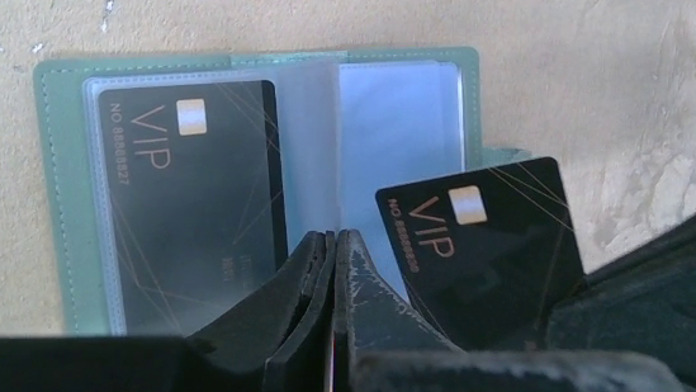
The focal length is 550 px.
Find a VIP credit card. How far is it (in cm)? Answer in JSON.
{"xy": [477, 222], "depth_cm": 15.4}
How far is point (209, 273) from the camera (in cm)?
17.7
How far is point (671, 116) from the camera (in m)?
0.283
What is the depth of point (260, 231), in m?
0.183
